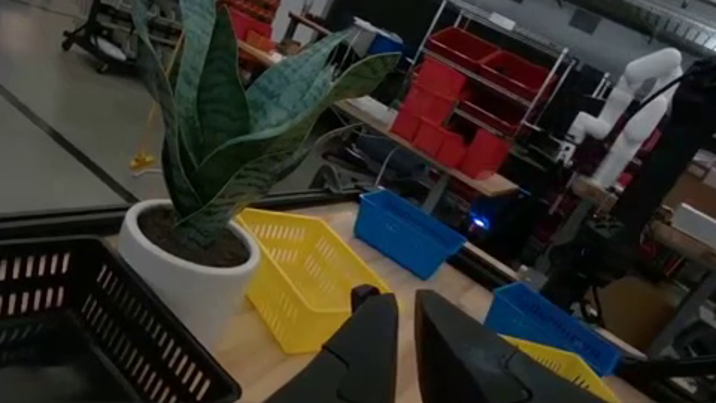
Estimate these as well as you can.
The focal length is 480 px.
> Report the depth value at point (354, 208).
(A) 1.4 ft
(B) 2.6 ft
(B)
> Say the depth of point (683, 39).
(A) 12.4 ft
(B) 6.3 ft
(A)
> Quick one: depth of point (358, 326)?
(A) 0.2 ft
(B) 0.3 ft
(B)
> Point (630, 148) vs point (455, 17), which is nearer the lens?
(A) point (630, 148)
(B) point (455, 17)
(A)
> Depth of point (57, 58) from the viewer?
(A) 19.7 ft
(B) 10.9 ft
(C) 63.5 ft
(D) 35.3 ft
(B)
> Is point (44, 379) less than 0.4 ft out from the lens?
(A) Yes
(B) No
(B)
